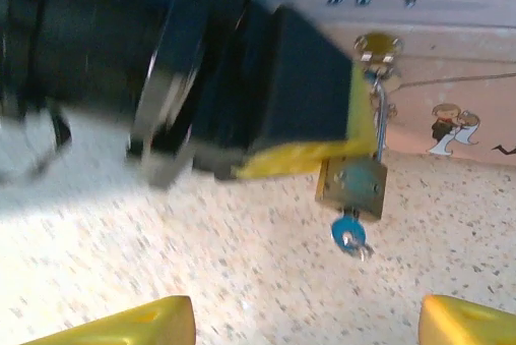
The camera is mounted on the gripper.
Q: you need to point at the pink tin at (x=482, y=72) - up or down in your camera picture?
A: up
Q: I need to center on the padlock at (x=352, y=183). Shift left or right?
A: right
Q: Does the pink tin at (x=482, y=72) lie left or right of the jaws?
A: right
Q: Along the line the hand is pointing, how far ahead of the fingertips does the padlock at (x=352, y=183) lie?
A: 3.2 inches
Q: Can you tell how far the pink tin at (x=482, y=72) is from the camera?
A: 7.6 inches
